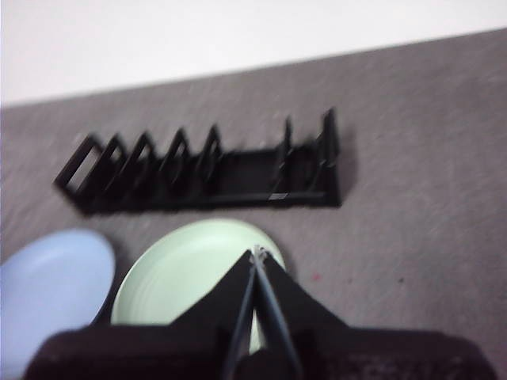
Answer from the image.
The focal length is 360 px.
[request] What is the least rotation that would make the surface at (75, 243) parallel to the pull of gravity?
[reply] 50 degrees
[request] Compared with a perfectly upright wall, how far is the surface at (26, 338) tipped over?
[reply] 89 degrees
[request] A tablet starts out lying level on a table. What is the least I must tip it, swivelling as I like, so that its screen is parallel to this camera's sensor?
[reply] 45 degrees
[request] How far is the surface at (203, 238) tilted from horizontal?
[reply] 40 degrees
